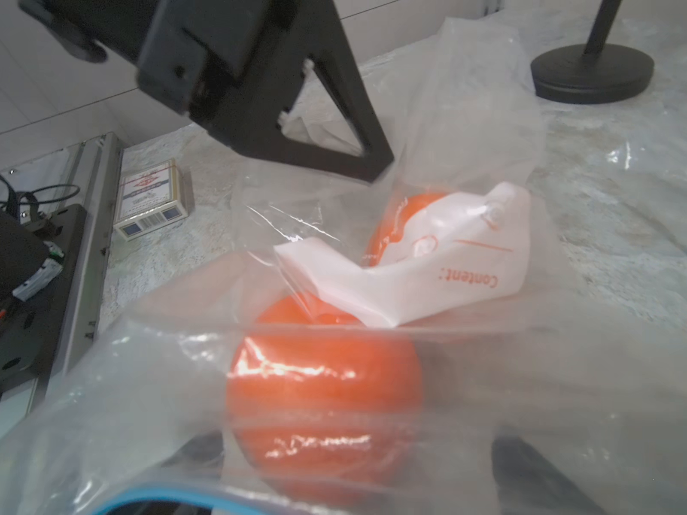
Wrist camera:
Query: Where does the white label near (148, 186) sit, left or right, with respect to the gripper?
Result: left
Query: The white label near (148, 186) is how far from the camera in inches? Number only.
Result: 12.0
